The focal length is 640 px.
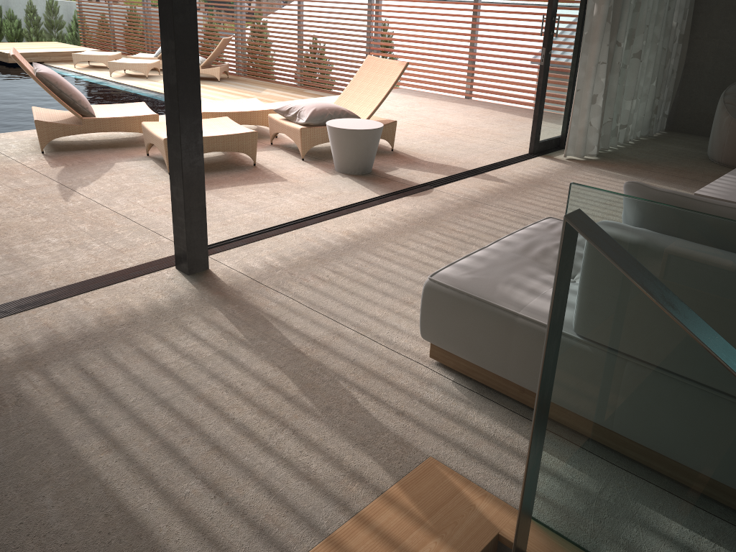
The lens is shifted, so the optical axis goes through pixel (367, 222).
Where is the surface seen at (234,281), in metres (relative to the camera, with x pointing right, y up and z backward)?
(-0.67, -0.29, -3.18)

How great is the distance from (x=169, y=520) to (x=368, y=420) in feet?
2.35

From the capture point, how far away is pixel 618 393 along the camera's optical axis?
5.01 feet

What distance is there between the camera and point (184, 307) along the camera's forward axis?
2898 mm

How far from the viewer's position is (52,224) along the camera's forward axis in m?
3.86

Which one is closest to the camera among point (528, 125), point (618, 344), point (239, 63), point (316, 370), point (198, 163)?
point (618, 344)

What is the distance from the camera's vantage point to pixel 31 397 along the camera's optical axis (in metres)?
2.23

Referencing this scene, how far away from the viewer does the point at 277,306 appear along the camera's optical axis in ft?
9.65

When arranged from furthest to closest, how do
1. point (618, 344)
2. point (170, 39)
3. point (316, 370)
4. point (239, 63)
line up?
point (239, 63)
point (170, 39)
point (316, 370)
point (618, 344)

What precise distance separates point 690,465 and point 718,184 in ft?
11.4

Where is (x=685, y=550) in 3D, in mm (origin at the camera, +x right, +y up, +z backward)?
(750, -774, -1500)

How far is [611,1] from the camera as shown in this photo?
18.4 feet

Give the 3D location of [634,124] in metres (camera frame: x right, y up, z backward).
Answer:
(2.82, 1.04, -6.74)

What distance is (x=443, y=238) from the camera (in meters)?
3.86

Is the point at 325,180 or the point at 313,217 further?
the point at 325,180

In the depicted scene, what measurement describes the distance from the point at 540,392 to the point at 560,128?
17.8 ft

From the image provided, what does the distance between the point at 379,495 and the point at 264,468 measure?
1.19 feet

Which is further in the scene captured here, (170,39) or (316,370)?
(170,39)

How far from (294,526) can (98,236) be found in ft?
8.30

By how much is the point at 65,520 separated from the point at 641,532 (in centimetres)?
150

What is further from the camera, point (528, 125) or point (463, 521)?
point (528, 125)

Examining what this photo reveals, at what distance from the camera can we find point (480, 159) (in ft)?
19.4

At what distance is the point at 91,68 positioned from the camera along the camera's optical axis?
43.8ft
